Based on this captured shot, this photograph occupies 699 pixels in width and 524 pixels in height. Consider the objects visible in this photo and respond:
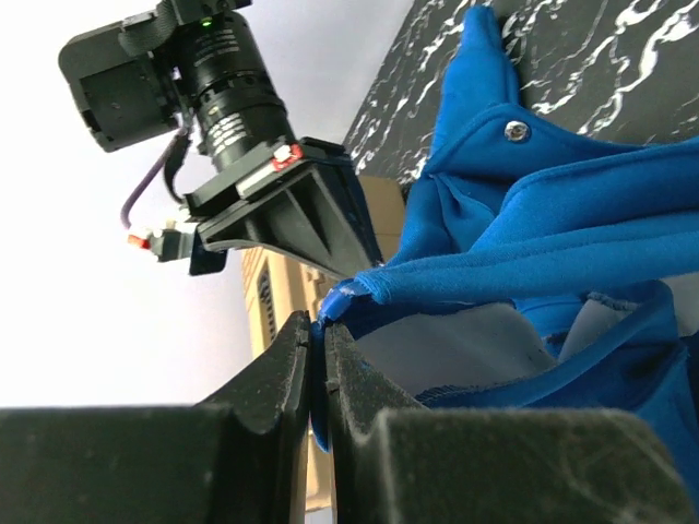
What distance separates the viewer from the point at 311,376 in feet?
0.396

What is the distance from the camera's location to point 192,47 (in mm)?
290

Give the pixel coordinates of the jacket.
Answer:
(581, 241)

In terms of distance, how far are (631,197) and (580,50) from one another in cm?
32.4

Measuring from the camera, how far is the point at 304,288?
1.846 feet

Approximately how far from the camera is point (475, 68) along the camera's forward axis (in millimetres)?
508

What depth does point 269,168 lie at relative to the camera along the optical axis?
0.268m

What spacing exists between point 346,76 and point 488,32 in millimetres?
383

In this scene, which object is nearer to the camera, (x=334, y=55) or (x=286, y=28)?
(x=286, y=28)

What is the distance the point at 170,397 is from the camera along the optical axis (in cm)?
72.5

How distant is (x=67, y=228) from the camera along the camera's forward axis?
31.12 inches

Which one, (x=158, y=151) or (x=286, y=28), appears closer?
(x=286, y=28)

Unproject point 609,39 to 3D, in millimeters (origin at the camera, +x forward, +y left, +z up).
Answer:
(414, -223, 190)

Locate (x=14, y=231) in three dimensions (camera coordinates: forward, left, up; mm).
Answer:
(752, 558, 50)

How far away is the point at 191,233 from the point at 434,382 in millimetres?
236

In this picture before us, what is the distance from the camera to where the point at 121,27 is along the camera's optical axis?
0.274 metres

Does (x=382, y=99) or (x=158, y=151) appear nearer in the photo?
(x=382, y=99)
